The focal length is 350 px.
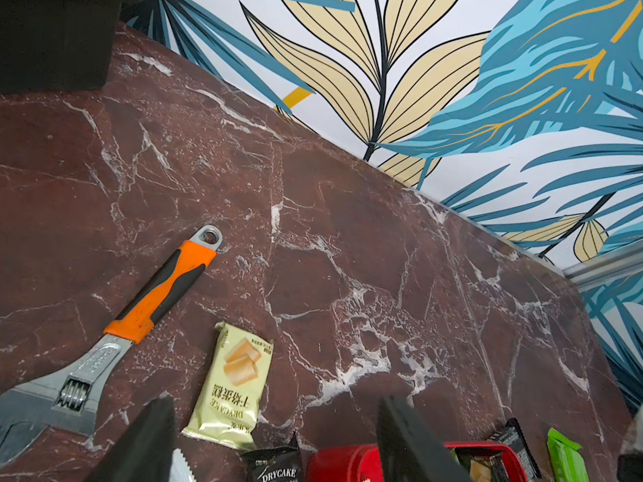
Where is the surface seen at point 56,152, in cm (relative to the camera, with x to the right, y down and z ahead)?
(-22.2, -6.9, 26.0)

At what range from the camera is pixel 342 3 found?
0.38 m

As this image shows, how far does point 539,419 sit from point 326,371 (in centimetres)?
32.0

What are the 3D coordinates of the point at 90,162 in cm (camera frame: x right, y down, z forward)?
(-20.1, -6.4, 27.4)

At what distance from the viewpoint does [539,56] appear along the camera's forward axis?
441 mm

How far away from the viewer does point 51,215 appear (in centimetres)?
23.9

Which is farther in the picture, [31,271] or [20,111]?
[20,111]

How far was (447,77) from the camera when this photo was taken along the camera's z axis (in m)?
0.46

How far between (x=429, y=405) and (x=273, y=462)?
19.8cm

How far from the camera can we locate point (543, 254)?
75.5cm

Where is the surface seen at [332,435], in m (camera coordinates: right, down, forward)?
(0.007, 0.152, 0.307)

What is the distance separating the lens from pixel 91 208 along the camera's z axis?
259 millimetres

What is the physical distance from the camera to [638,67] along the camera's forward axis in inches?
17.98

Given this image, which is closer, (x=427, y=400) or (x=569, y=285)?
(x=427, y=400)

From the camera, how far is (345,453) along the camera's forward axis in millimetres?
261

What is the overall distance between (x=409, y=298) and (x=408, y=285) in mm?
16

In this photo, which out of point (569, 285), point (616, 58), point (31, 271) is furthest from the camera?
point (569, 285)

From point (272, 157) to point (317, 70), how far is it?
13.0 cm

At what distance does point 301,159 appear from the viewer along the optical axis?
0.44 metres

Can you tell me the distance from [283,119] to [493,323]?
38.8cm

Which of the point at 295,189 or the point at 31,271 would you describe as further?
the point at 295,189

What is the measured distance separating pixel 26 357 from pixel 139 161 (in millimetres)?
173

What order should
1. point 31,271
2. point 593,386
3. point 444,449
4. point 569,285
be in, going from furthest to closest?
1. point 569,285
2. point 593,386
3. point 31,271
4. point 444,449
